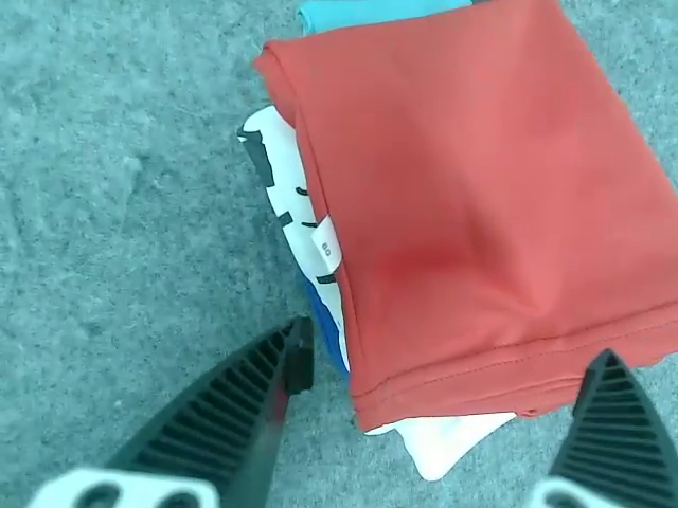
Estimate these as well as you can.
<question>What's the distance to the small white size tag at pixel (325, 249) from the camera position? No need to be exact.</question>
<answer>174 millimetres</answer>
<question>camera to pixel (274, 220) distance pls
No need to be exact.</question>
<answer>243 millimetres</answer>
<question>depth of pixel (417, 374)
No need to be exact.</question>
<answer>180 millimetres</answer>
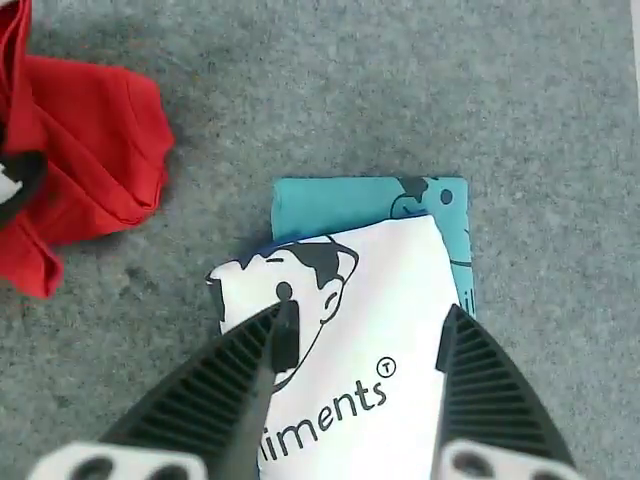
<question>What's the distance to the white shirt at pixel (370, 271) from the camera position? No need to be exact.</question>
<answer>265 millimetres</answer>
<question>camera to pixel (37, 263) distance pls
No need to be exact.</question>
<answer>219 millimetres</answer>
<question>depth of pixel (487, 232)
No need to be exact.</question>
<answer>367 millimetres</answer>
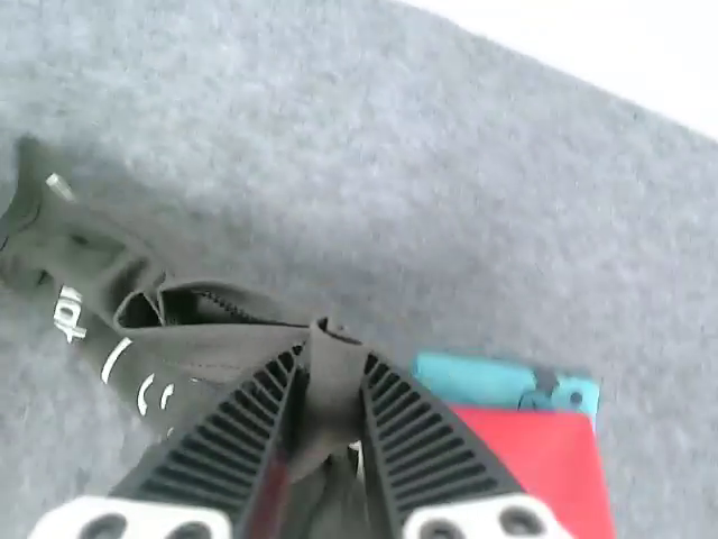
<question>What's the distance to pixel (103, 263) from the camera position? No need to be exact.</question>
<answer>272 millimetres</answer>
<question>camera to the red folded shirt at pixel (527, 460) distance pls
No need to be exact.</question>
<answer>295 millimetres</answer>
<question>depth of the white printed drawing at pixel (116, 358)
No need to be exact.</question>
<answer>282 millimetres</answer>
